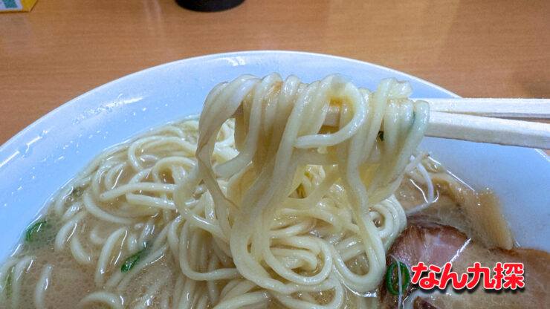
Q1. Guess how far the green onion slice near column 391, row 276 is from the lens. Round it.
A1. Its depth is about 15 centimeters.

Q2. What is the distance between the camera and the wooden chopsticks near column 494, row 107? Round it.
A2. Its depth is about 13 centimeters.

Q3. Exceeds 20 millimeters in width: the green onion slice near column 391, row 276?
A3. No.

